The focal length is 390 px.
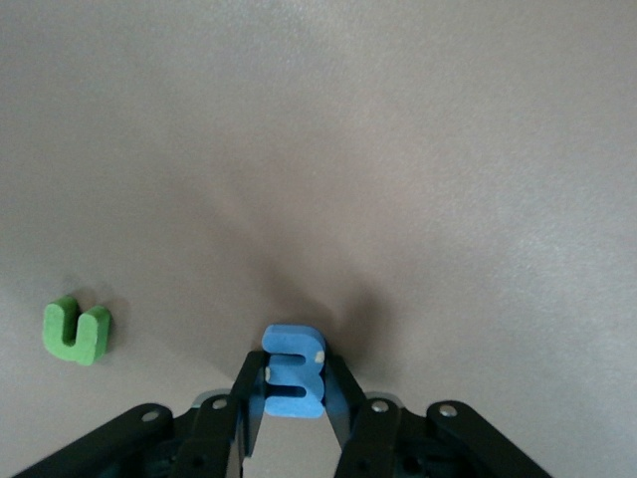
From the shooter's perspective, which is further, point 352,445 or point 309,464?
point 309,464

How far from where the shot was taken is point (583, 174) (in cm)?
12.8

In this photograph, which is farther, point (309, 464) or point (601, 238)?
point (309, 464)

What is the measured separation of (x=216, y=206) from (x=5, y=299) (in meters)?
0.103

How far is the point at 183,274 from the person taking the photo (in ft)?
0.494

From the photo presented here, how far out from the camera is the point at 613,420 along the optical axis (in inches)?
5.78

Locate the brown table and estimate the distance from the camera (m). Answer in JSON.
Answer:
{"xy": [398, 150], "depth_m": 0.132}

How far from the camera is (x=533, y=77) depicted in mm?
123

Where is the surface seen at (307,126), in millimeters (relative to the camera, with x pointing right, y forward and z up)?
(-5, 134, 40)

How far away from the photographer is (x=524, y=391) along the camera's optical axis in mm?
148

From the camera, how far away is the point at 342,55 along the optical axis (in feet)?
0.417

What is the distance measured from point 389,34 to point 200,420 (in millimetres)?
132

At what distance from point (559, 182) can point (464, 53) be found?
5.4 cm

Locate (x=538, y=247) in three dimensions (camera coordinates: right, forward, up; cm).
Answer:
(7.7, 13.5, -0.1)

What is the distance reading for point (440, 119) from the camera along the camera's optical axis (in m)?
0.129

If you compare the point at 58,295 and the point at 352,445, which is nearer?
the point at 352,445

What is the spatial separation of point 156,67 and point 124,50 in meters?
0.013

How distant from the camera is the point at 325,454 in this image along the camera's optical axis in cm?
16.3
